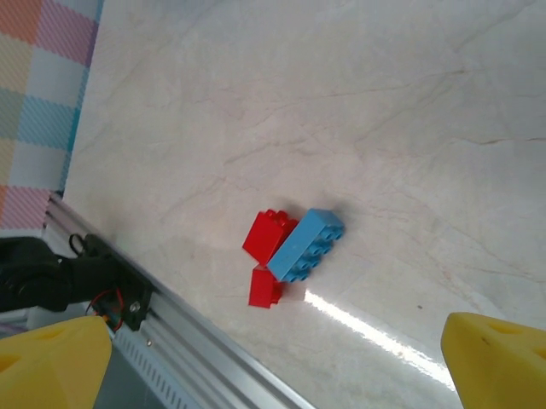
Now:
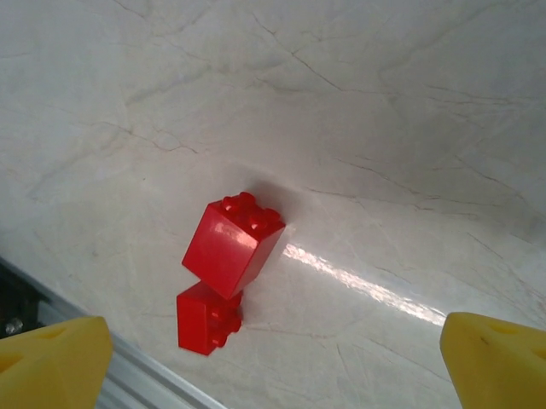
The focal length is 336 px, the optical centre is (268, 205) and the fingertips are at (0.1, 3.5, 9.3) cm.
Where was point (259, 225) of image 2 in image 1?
[286, 224]
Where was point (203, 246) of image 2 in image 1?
[255, 235]
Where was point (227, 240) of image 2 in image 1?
[267, 231]
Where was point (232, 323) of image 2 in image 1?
[276, 294]
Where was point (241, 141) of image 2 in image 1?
[282, 182]
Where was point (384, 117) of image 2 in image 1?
[356, 166]
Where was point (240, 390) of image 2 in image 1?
[271, 348]
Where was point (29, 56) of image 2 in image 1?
[175, 140]
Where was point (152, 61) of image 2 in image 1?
[240, 141]
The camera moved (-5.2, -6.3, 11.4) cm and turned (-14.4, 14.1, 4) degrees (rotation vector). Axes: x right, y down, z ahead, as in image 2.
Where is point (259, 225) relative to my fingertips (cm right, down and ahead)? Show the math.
Same point in image 1: (286, 224)
Lens distortion: small
Without the rotation = (286, 224) rotated by (14.4, -14.1, -4) degrees = (200, 140)
Parallax in y = 140 - 225 = -85 px
Pixels from centre = 140 - 205 = -65 px
Depth = (focal length · move down - pixels from centre · move ahead) / parallax = (336 · (-6.3) - (-65) · 11.4) / (-85) = (-2116.8 - (-741)) / (-85) = -1375.8 / (-85) = 16.2 cm
Right of the camera = (x - centre x) · depth / focal length = (259 - 268) · 16.2 / 336 = -0.4 cm
Down from the camera = (y - centre y) · depth / focal length = (225 - 205) · 16.2 / 336 = 1.0 cm
Offset = (right, down, depth) - fingertips = (-0.4, 1.0, 16.2) - (0.1, 3.5, 9.3) = (-0.5, -2.5, 6.9) cm
If I closed now, would that point be between the fingertips? no
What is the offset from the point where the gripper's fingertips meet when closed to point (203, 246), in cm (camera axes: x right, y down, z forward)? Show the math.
Same point in image 1: (255, 235)
Lens distortion: small
Without the rotation = (255, 235) rotated by (14.4, -14.1, -4) degrees = (168, 153)
Parallax in y = 153 - 246 = -93 px
Pixels from centre = 153 - 205 = -52 px
Depth = (focal length · move down - pixels from centre · move ahead) / parallax = (336 · (-6.3) - (-52) · 11.4) / (-93) = (-2116.8 - (-592.8)) / (-93) = -1524 / (-93) = 16.4 cm
Right of the camera = (x - centre x) · depth / focal length = (203 - 268) · 16.4 / 336 = -3.2 cm
Down from the camera = (y - centre y) · depth / focal length = (246 - 205) · 16.4 / 336 = 2.0 cm
Offset = (right, down, depth) - fingertips = (-3.2, 2.0, 16.4) - (0.1, 3.5, 9.3) = (-3.3, -1.5, 7.1) cm
If I closed now, would that point be between the fingertips? no
